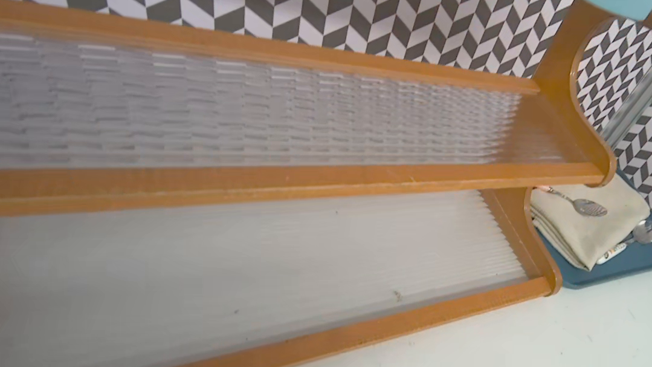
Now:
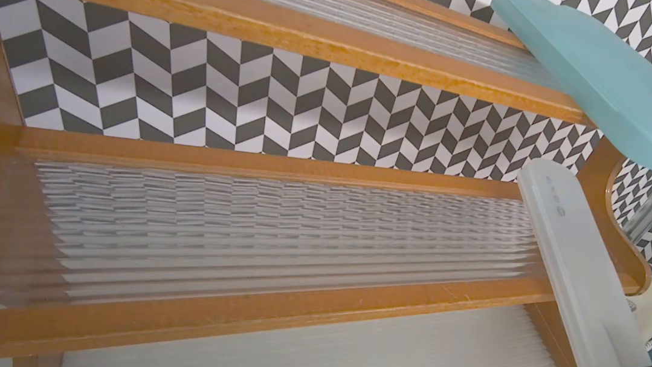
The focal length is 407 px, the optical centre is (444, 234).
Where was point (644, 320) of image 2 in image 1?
[614, 223]
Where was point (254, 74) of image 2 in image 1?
out of view
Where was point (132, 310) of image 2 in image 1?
out of view
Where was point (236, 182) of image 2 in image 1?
[139, 55]
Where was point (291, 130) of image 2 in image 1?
[215, 13]
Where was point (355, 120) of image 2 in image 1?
[288, 2]
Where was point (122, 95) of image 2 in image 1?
out of view
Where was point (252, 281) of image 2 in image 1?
[159, 157]
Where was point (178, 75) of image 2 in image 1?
out of view
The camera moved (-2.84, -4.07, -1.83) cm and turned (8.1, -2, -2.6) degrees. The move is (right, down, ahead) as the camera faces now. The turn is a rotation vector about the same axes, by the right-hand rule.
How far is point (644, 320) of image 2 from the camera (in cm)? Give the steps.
Same point in image 1: (614, 223)
Lens distortion: small, but non-square pixels can throw off triangulation
Depth by eye ≈ 61.6 cm
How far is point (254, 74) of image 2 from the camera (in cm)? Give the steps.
Same point in image 1: out of view, so can't triangulate
Depth by eye ≈ 36.4 cm
